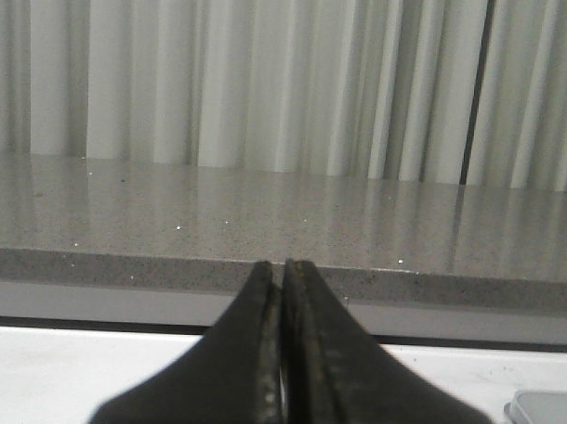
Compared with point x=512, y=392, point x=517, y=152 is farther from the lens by sixty-six centimetres.
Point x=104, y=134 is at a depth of one hundred eleven centimetres.
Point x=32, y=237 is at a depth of fifty-six centimetres.
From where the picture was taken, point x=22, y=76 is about one hundred nine centimetres away.
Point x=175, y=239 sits fifty-nine centimetres from the camera.
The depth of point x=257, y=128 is one hundred fifteen centimetres.
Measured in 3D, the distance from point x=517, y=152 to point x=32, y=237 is one hundred nine centimetres.
